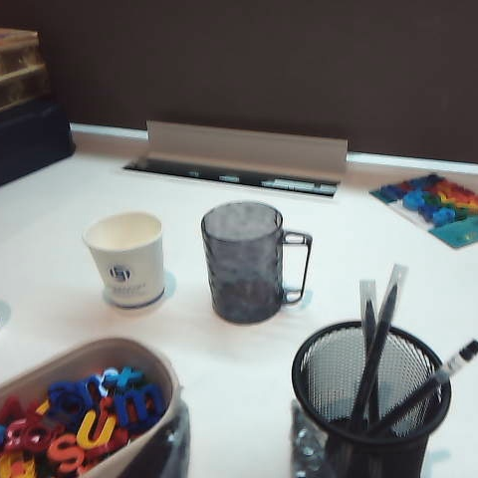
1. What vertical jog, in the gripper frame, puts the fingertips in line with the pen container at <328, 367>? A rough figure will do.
15cm down
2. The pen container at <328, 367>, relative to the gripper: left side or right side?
right
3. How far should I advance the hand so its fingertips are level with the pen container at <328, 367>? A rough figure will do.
approx. 15cm
